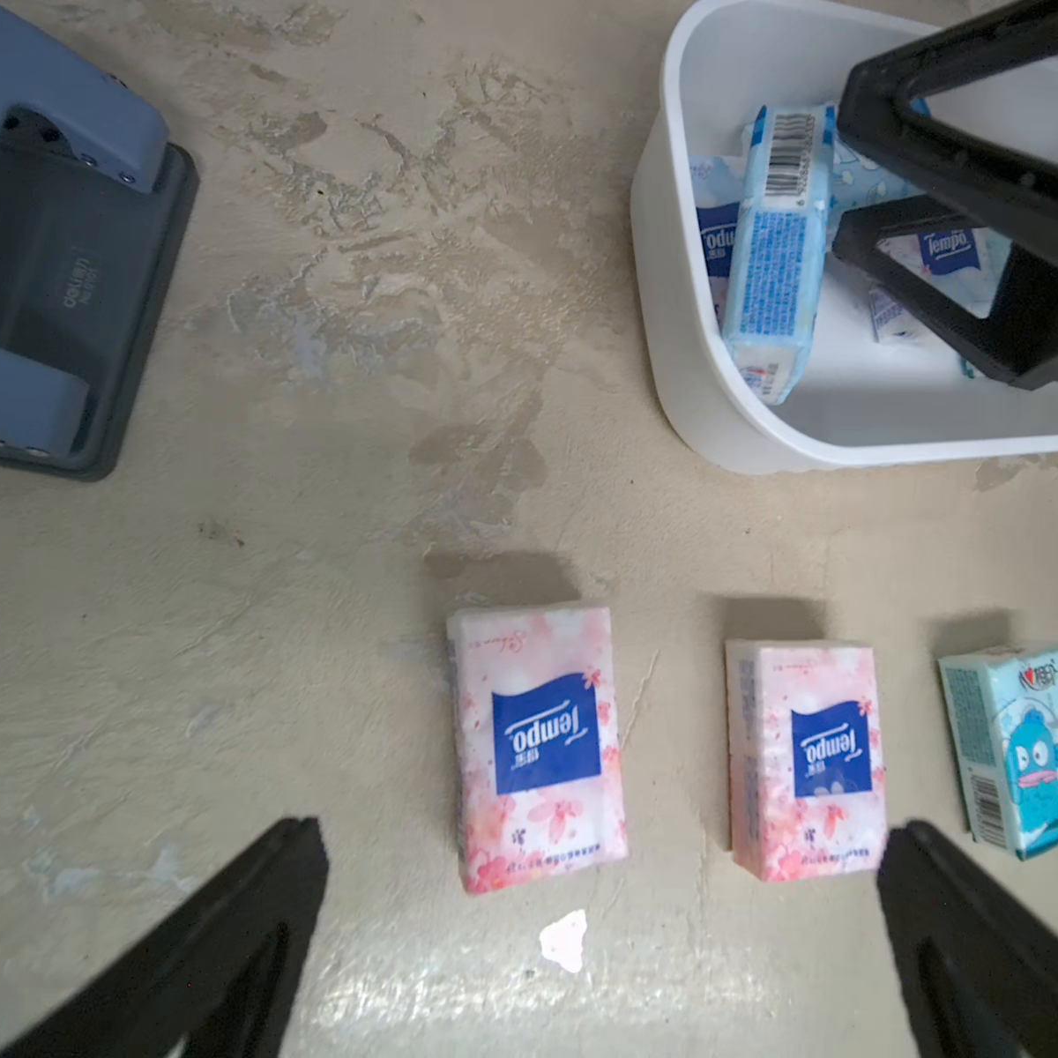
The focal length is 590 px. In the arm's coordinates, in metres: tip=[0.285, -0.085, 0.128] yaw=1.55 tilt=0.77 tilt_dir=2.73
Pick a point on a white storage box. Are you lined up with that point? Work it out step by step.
White storage box: pixel (879, 406)
Going straight down, the gripper lands at: (510, 764)
Gap right in the picture ≈ 0.171 m
Gap up in the picture ≈ 0.134 m
Picture right, in the arm's axes = (cos(yaw), sin(yaw)) = (cos(1.55), sin(1.55)) = (0.021, 1.000)
Picture up, in the arm's axes = (-sin(yaw), cos(yaw)) = (-1.000, 0.021)
Move = gap right × picture right + gap up × picture up = 0.171 × (0.021, 1.000) + 0.134 × (-1.000, 0.021) = (-0.130, 0.174) m
Goal = tip + move = (0.285, -0.085) + (-0.130, 0.174) = (0.155, 0.089) m
Distance to move = √((-0.130)² + 0.174²) = 0.217 m
Lined up (within 0.02 m)? 0.217 ≥ 0.02, so no
